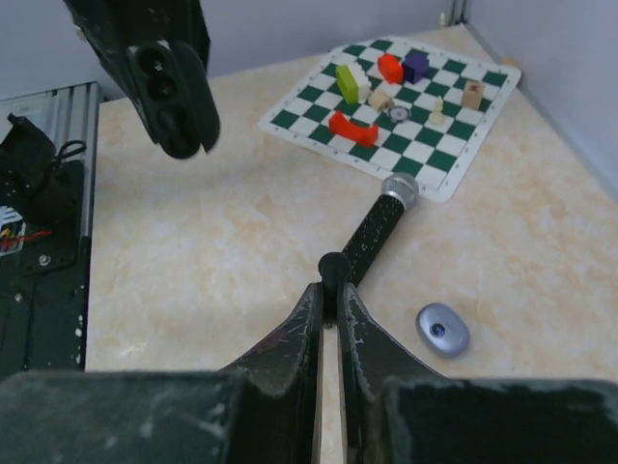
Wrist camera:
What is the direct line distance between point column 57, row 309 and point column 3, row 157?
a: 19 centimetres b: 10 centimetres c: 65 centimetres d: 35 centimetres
a
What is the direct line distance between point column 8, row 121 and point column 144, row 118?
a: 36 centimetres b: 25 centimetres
a
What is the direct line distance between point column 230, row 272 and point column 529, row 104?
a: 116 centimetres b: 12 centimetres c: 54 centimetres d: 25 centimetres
c
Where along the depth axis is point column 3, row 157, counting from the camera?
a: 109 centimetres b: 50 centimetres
b
